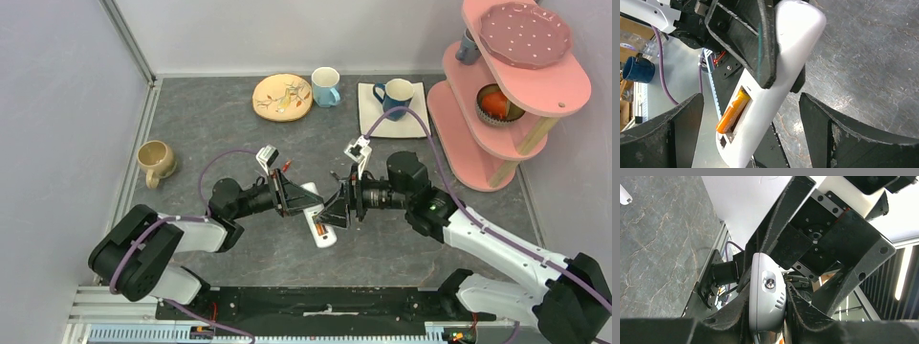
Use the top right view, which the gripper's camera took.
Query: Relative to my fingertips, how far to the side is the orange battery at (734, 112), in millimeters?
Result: left by 13 mm
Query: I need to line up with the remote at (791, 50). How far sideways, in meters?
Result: right by 0.026 m
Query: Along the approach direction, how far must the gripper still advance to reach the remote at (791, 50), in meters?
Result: 0.009 m
